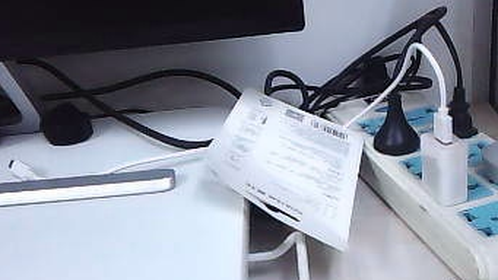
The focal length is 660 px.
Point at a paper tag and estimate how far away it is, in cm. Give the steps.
Pixel: (291, 168)
Endpoints: (217, 135), (354, 194)
Apparent size = √((354 - 217)² + (194 - 135)²) = 149 px
Real size ≈ 10.3 cm
Depth = focal length · real size / apparent size = 660 · 10.3 / 149 = 45.6 cm
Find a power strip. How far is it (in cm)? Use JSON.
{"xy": [488, 204], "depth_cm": 42.9}
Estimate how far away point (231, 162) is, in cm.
43.3
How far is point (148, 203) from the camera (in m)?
0.428
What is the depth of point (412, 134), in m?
0.514
